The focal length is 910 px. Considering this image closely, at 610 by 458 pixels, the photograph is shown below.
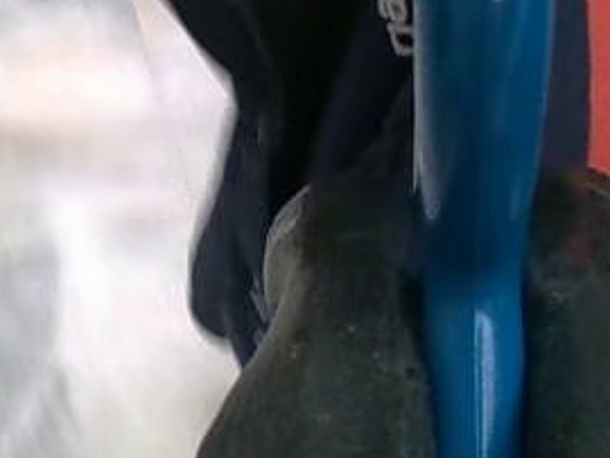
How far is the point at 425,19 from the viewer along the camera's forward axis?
0.218 feet

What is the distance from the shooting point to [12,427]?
0.848 m

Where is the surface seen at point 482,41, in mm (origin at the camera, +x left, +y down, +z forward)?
(-13, -13, 64)

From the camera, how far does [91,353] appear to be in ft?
2.909

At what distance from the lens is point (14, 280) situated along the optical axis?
0.915 metres

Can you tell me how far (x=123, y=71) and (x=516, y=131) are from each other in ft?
3.338

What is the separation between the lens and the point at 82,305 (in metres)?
0.908

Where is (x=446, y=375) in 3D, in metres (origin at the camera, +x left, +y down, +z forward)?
(-0.011, 0.011, 0.067)

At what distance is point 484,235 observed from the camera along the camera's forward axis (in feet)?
0.226

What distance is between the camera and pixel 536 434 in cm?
6.3

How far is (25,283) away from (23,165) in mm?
137

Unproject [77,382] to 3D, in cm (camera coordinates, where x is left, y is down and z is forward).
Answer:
(20.9, 14.3, 87.1)

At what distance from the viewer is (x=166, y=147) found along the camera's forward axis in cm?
100.0

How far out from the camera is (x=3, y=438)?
2.762 ft
